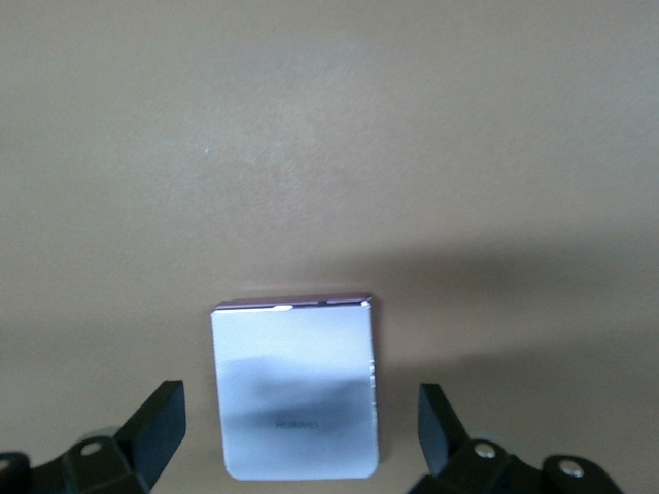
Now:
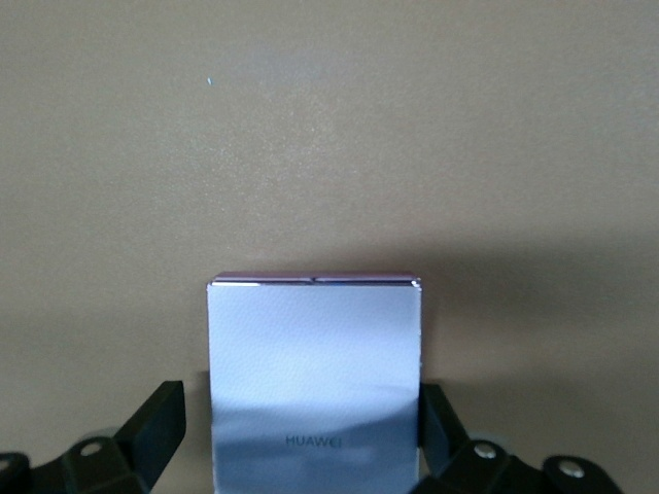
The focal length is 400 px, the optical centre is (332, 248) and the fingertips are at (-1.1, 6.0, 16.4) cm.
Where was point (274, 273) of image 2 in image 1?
[261, 300]
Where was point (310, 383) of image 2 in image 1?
[291, 381]
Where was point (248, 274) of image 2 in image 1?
[242, 302]
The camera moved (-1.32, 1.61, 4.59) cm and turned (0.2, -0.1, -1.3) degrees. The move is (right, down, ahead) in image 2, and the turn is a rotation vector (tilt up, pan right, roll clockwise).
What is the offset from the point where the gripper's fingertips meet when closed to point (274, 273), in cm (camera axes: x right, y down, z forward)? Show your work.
In image 1: (261, 300)
Lens distortion: small
Corrected for the turn = (261, 300) rotated by (-0.2, 0.1, 1.3) degrees = (261, 300)
Disparity in y = 300 - 273 = 27 px
Pixels from centre = 300 - 248 = 52 px
Depth = (focal length × move down - pixels from centre × move ahead) / disparity = (400 × 1.61 - 52 × 4.59) / 27 = (644 - 238.68) / 27 = 405.32 / 27 = 15.0 cm
Right of the camera = (x - centre x) × depth / focal length = (274 - 332) × 15.0 / 400 = -2.2 cm
Down from the camera = (y - centre y) × depth / focal length = (273 - 248) × 15.0 / 400 = 0.9 cm
From the fingertips = (right, down, depth) - fingertips = (-2.2, 0.9, 15.0) - (-1.1, 6.0, 16.4) = (-1.1, -5.1, -1.4) cm
Would the fingertips close on that exact spot? no
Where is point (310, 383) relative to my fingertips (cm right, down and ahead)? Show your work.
In image 1: (291, 381)
Lens distortion: small, but the parallax is too slight for a reliable depth
Estimated depth ≈ 13.6 cm
Right of the camera = (x - centre x) × depth / focal length = (310 - 332) × 13.6 / 400 = -0.7 cm
Down from the camera = (y - centre y) × depth / focal length = (383 - 248) × 13.6 / 400 = 4.6 cm
From the fingertips = (right, down, depth) - fingertips = (-0.7, 4.6, 13.6) - (-1.1, 6.0, 16.4) = (0.4, -1.4, -2.8) cm
Would the fingertips close on that exact spot? maybe
